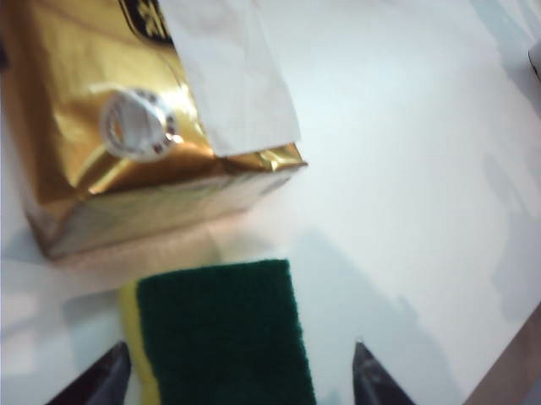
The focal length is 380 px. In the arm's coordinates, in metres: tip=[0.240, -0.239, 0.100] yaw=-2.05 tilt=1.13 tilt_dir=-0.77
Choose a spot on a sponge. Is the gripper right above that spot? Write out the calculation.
Sponge: at (215, 335)
Spot straight below the gripper: (169, 377)
Gap right in the picture ≈ 0.015 m
Gap up in the picture ≈ 0.016 m
Picture right, in the arm's axes = (cos(yaw), sin(yaw)) = (cos(-2.05), sin(-2.05)) = (-0.461, -0.887)
Picture up, in the arm's axes = (-sin(yaw), cos(yaw)) = (0.887, -0.461)
Move = gap right · picture right + gap up · picture up = 0.015 · (-0.461, -0.887) + 0.016 · (0.887, -0.461) = (0.007, -0.021) m
New position = tip + move = (0.240, -0.239) + (0.007, -0.021) = (0.247, -0.260) m
Distance to move = √(0.007² + (-0.021)²) = 0.022 m
Lined up (within 0.02 m)? 0.022 ≥ 0.02, so no
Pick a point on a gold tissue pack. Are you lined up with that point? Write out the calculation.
Gold tissue pack: at (121, 164)
Spot straight below the gripper: (169, 377)
Gap right in the picture ≈ -0.037 m
Gap up in the picture ≈ 0.053 m
Picture right, in the arm's axes = (cos(yaw), sin(yaw)) = (cos(-2.05), sin(-2.05)) = (-0.461, -0.887)
Picture up, in the arm's axes = (-sin(yaw), cos(yaw)) = (0.887, -0.461)
Move = gap right · picture right + gap up · picture up = -0.037 · (-0.461, -0.887) + 0.053 · (0.887, -0.461) = (0.064, 0.008) m
New position = tip + move = (0.240, -0.239) + (0.064, 0.008) = (0.304, -0.231) m
Distance to move = √(0.064² + 0.008²) = 0.064 m
Lined up (within 0.02 m)? 0.064 ≥ 0.02, so no
